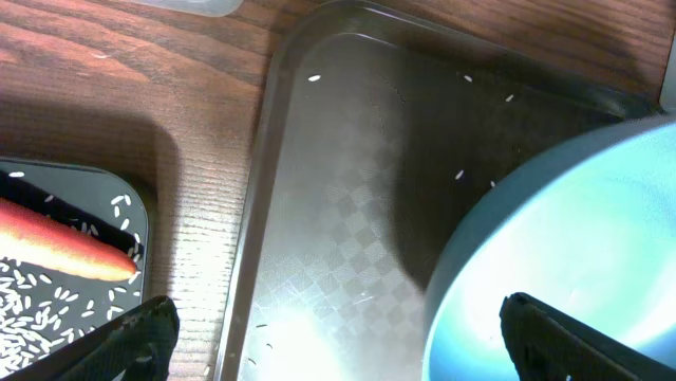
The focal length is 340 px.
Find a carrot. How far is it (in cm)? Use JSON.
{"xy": [40, 242], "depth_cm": 16.8}
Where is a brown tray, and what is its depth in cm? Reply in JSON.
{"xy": [391, 139], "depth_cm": 21.7}
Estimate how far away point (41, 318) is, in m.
0.190
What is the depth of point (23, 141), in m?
0.177
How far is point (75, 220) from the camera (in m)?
0.185
